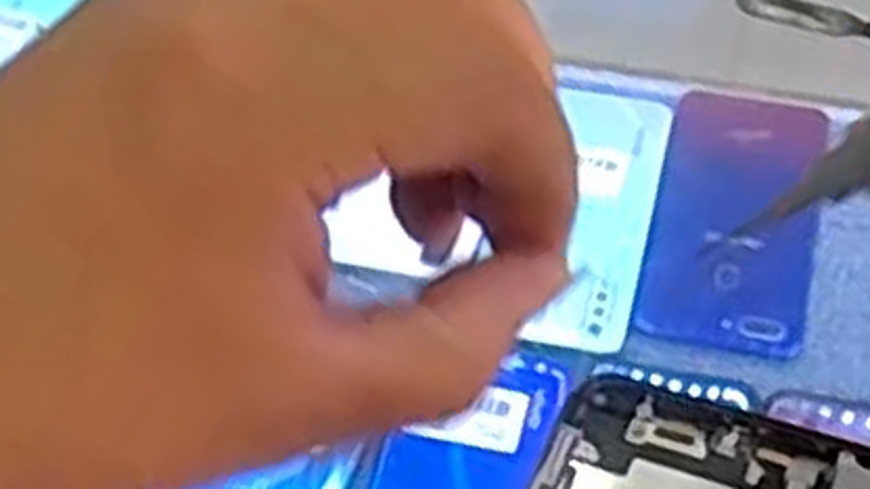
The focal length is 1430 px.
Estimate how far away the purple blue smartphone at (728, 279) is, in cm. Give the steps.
Opposite edges: (750, 97), (711, 352)
Actual span across the view ≈ 12.0 cm
Span in pixels = √((750 - 711)² + (352 - 97)²) = 258 px
Distance = focal length × actual span / span in pixels = 1430 × 12.0 / 258 = 66.5 cm
